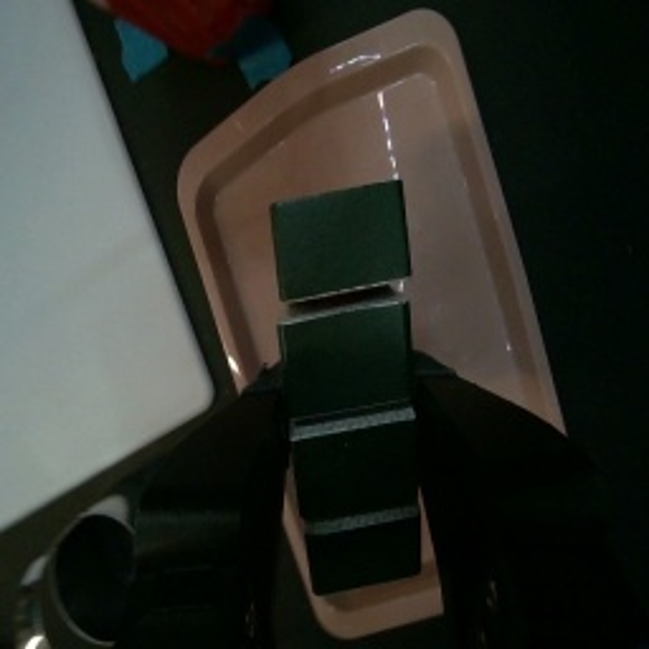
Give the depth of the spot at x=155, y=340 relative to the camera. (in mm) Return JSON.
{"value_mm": 250}
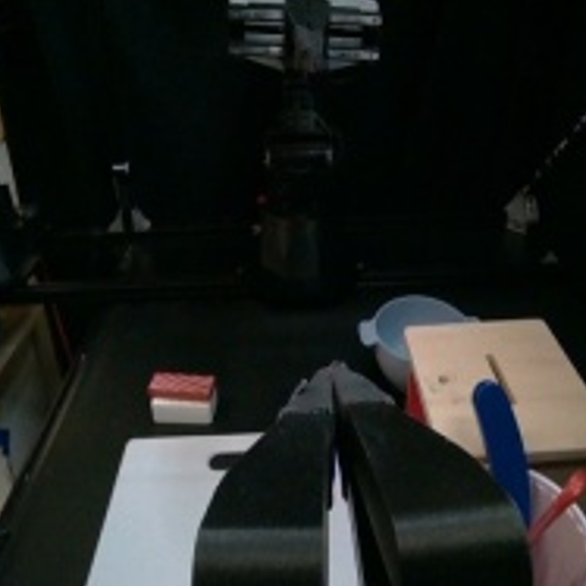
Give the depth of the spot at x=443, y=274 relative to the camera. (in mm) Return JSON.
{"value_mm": 814}
